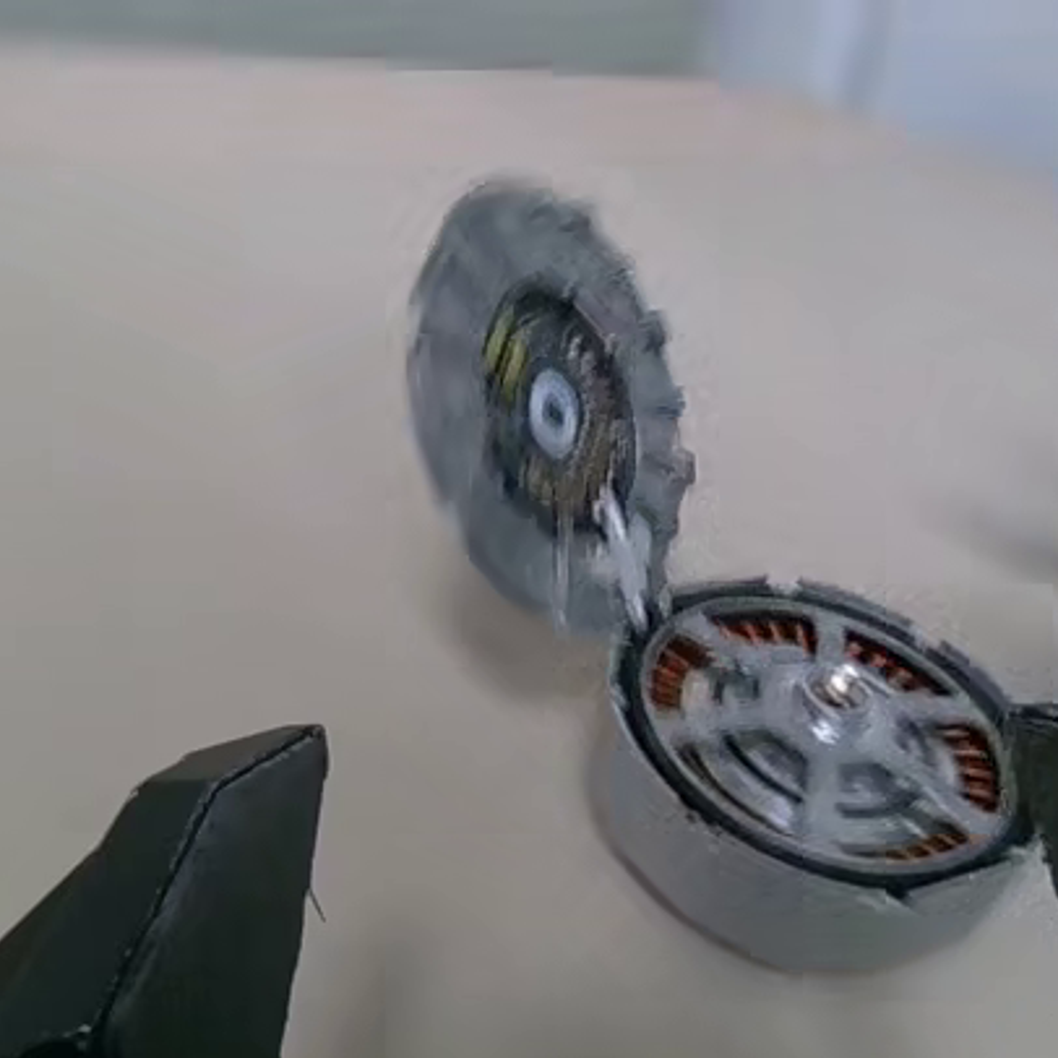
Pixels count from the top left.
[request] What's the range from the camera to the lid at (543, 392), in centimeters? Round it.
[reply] 21 cm
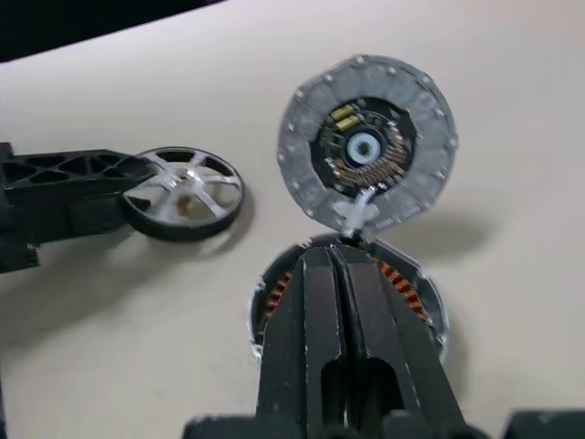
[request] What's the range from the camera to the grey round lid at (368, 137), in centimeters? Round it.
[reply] 19 cm
